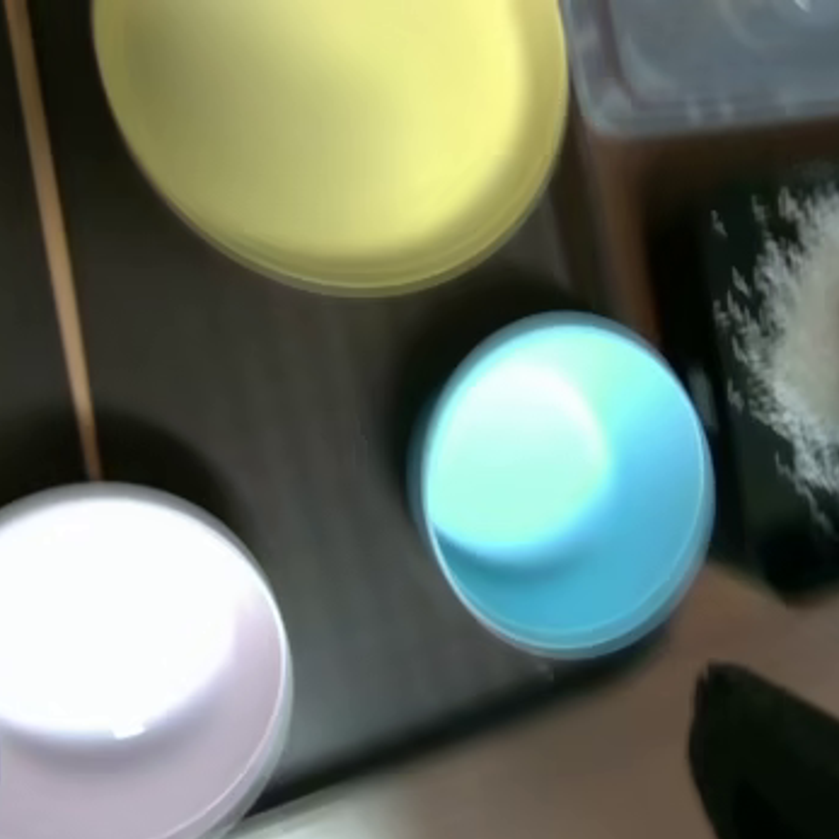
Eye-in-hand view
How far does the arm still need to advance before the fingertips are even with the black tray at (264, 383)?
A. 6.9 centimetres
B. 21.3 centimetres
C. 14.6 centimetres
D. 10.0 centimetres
B

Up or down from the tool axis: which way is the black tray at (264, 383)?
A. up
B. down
B

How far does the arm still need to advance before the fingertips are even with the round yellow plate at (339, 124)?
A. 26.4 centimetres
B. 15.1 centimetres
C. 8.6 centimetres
A

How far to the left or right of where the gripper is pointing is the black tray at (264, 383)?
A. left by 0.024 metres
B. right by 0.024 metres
A

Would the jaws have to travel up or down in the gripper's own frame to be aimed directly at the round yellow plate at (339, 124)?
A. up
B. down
A

